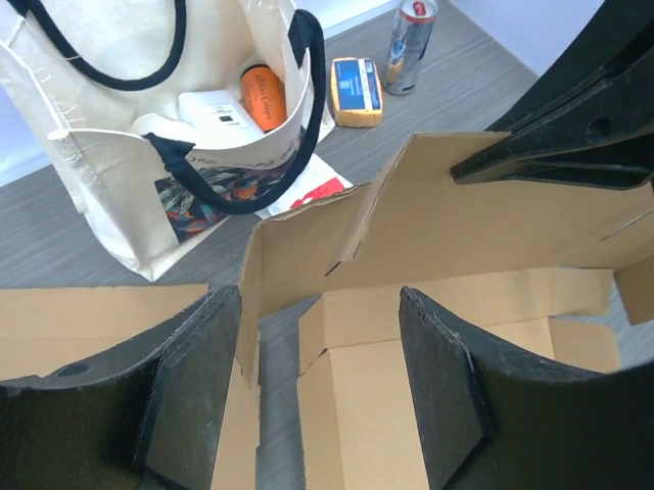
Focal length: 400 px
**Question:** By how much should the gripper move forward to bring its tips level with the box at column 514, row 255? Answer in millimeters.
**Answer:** Something like 145mm.

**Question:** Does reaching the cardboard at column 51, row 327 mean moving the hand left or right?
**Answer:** Going by the photo, left.

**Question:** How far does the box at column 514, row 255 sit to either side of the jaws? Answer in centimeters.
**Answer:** My estimate is 17.5cm to the right.

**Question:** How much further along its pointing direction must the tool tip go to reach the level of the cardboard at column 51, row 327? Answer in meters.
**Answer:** Still 0.143m.

